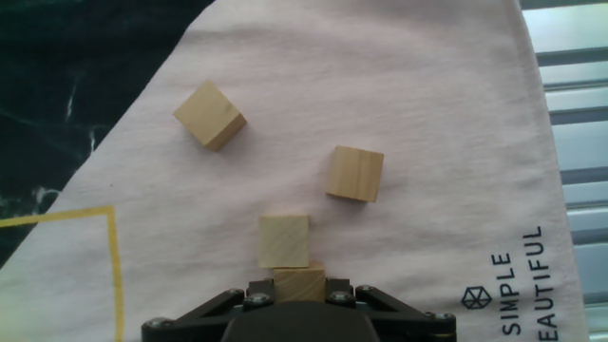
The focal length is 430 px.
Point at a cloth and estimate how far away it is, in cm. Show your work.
Location: (427, 113)
Edges: (77, 171), (559, 171)
Span in the image = 559 - 77 = 482 px
Physical span ~ 31.4 cm
Distance from the camera = focal length * physical span / span in the image = 430 * 31.4 / 482 = 28.0 cm
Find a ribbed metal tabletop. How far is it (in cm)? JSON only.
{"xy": [570, 104], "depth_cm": 28.8}
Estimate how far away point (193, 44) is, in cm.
29.2
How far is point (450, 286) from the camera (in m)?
0.28
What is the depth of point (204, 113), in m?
0.26
